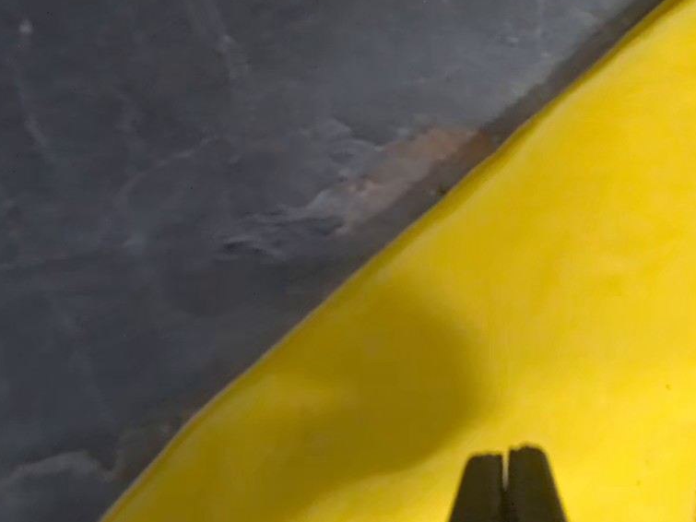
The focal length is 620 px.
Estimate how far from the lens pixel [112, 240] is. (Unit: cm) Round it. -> Approx. 9 centimetres.
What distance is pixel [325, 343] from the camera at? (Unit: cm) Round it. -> Approx. 10 centimetres.
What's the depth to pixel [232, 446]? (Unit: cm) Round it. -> Approx. 11 centimetres.
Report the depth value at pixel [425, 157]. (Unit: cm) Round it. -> Approx. 10 centimetres.
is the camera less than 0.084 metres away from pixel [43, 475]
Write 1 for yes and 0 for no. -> 0
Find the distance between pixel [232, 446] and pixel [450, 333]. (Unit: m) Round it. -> Approx. 0.04 metres.
